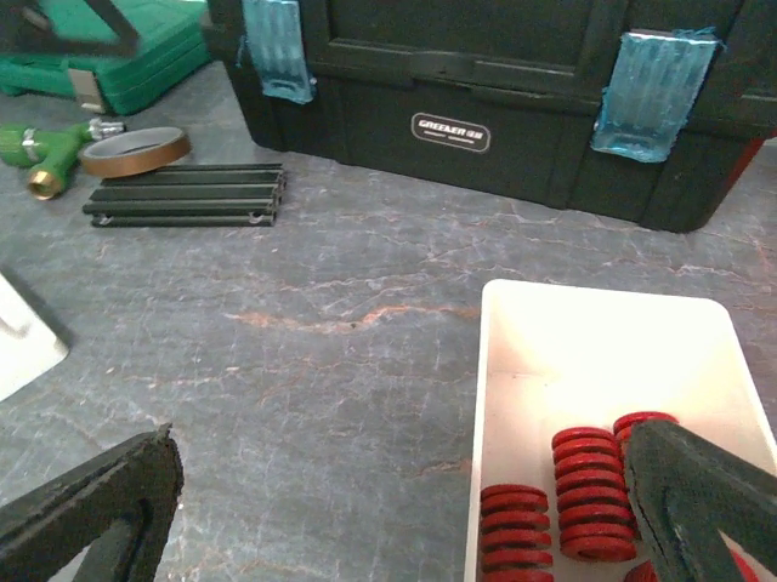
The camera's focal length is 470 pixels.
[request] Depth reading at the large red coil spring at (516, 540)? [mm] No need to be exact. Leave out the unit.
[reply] 187
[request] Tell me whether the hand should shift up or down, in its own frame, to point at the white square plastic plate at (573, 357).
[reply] down
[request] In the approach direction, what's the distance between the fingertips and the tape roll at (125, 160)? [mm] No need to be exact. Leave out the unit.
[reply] 312
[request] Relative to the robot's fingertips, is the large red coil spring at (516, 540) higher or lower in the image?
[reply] lower
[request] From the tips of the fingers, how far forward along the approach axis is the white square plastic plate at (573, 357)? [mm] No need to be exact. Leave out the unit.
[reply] 139
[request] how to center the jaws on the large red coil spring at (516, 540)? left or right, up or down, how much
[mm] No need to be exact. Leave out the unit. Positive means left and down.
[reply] (-51, +102)
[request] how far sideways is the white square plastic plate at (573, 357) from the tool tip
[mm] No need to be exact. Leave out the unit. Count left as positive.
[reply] -97
